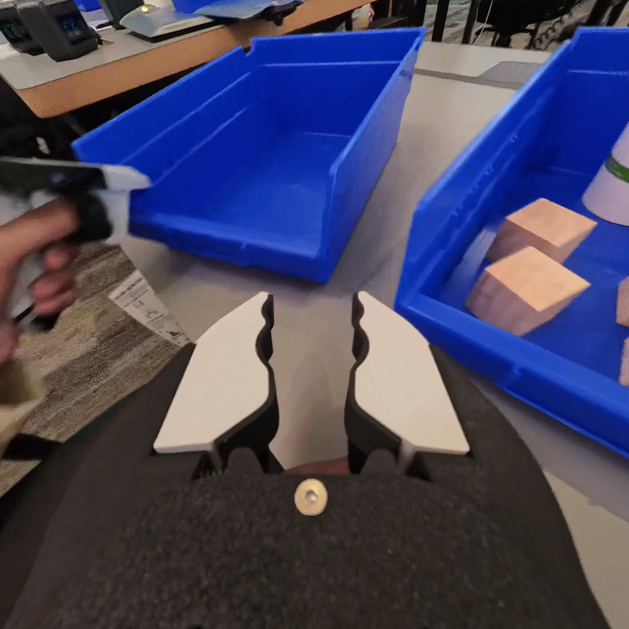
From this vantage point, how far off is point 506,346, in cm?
12.7 centimeters.
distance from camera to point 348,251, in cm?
24.9 centimeters.
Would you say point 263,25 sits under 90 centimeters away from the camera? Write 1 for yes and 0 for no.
1
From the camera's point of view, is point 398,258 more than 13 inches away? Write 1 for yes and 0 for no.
0
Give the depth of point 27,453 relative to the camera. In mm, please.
370 millimeters.
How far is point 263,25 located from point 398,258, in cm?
51.8 centimeters.
